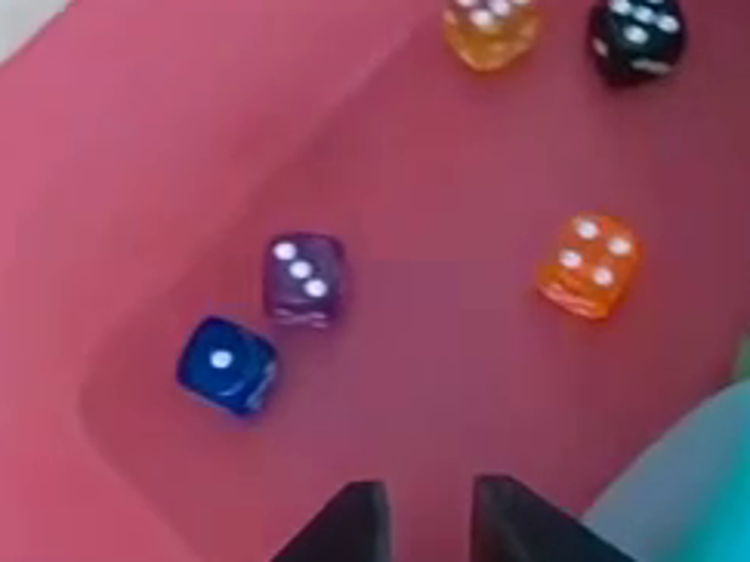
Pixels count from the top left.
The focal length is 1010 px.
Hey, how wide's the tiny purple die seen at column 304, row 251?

I'd say 1.4 centimeters.

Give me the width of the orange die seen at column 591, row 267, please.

I'd estimate 1.4 centimeters.

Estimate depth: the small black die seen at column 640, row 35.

Approximately 17.6 centimeters.

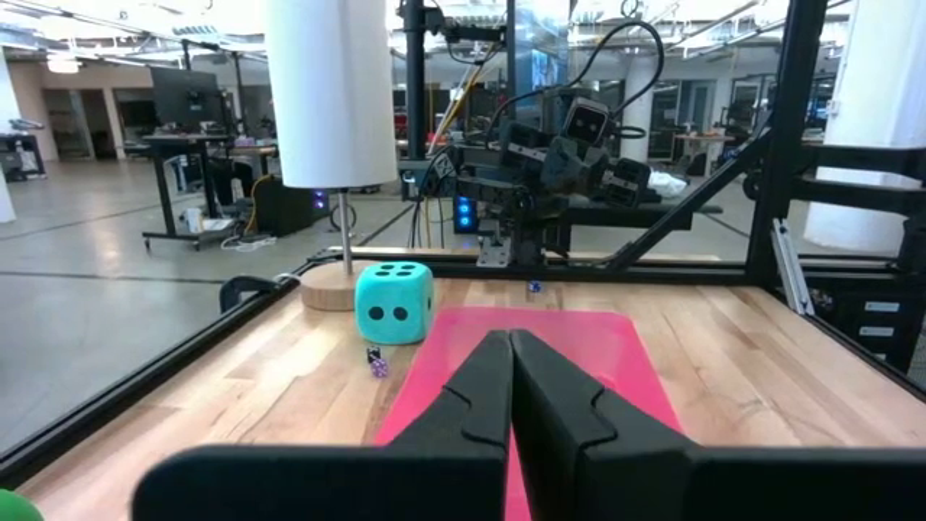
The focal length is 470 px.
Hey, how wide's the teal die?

I'd say 9.0 centimeters.

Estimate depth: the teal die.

Approximately 52.9 centimeters.

